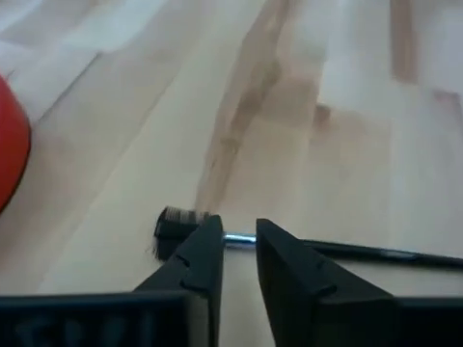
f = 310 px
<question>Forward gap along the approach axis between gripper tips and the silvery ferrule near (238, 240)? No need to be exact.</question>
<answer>around 0.02 m</answer>
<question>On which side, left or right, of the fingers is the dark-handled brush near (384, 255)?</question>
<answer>right</answer>
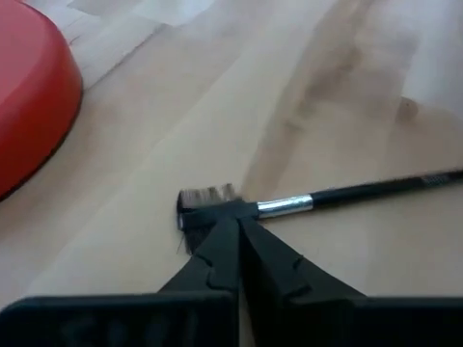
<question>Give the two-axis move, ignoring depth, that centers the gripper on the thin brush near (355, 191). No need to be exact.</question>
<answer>right 0.04 m / up 0.01 m</answer>
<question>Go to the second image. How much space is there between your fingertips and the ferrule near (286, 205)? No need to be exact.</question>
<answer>around 0.02 m</answer>
